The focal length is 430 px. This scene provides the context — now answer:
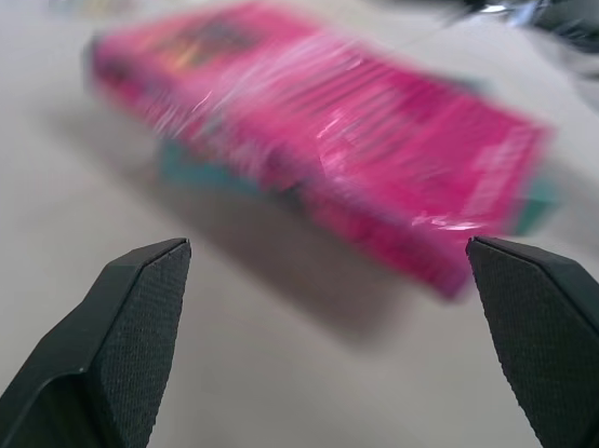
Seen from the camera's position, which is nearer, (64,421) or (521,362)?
(64,421)

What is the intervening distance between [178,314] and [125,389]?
0.098 feet

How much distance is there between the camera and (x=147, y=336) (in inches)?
2.90

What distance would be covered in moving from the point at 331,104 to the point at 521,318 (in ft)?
0.538

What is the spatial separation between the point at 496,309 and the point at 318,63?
7.90 inches

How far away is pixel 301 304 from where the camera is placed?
0.614ft

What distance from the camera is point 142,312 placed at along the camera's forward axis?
0.233 ft

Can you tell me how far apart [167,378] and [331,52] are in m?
0.234

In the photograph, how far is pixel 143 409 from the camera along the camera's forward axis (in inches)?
2.81

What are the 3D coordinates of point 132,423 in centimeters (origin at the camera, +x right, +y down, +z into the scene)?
(-2.7, 3.2, 6.7)

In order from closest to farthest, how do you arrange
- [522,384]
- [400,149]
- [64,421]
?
[64,421]
[522,384]
[400,149]

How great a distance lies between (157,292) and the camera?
79 mm

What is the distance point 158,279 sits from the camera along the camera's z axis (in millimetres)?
80

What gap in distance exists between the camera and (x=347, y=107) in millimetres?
223

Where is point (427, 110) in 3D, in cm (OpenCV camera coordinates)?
(7.1, -6.3, 23.7)

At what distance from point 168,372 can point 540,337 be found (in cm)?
7.1

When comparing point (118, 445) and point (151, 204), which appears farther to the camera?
point (151, 204)

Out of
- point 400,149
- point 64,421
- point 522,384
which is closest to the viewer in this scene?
point 64,421

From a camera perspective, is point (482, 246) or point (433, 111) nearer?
point (482, 246)

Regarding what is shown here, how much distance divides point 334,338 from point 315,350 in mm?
10

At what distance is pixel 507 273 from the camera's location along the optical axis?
0.086 m

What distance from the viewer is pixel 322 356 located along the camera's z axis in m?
0.171

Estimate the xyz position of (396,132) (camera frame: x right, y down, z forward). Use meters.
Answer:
(0.048, -0.046, 0.215)
